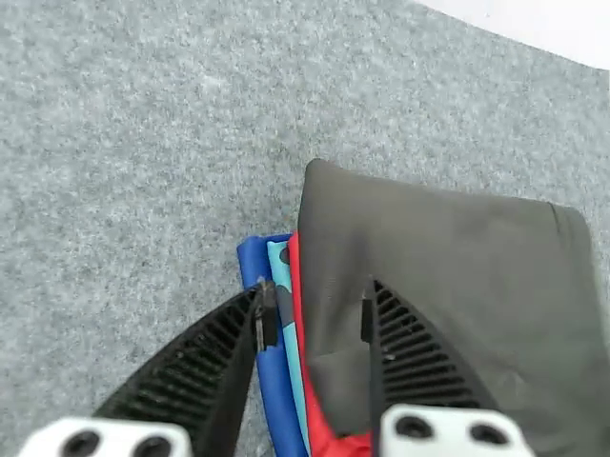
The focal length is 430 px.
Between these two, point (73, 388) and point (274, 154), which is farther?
point (274, 154)

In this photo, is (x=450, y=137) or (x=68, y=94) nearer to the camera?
(x=68, y=94)

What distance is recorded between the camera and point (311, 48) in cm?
30.2

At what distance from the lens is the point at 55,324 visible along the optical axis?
19.8 centimetres

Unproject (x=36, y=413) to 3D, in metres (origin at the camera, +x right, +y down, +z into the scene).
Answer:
(-0.110, 0.082, 0.186)

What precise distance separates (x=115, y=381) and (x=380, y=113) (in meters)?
0.239

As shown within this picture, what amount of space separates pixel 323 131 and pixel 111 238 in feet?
0.487

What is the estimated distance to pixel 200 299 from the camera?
227 millimetres

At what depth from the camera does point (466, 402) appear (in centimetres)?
8.3

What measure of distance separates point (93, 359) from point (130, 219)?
0.227ft

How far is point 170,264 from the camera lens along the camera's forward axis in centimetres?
22.6

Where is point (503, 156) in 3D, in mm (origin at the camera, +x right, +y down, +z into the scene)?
(175, -56, 363)

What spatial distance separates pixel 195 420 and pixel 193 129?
0.197m

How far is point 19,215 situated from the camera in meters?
0.204

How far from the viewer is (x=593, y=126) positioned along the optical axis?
1.423 ft

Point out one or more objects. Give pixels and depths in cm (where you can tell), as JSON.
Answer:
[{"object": "olive shirt", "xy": [448, 286]}, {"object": "blue shirt", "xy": [258, 262], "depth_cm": 21.7}]

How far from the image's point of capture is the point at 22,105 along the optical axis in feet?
0.711

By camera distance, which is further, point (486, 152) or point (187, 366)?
point (486, 152)
